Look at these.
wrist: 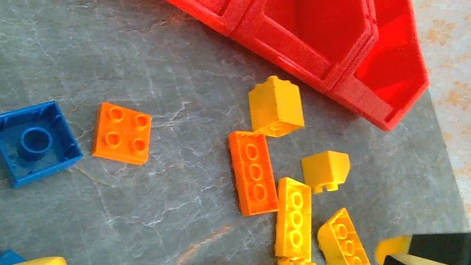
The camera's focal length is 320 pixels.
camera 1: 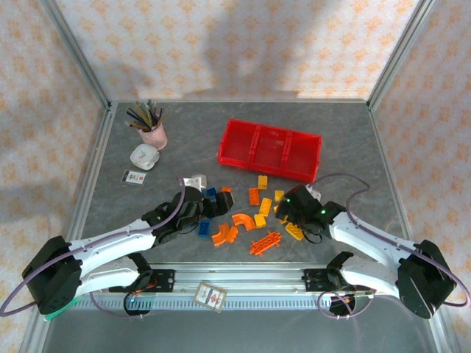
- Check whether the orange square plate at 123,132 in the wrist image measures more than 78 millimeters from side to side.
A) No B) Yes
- A
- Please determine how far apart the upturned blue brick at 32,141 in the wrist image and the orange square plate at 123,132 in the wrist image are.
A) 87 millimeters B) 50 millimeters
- B
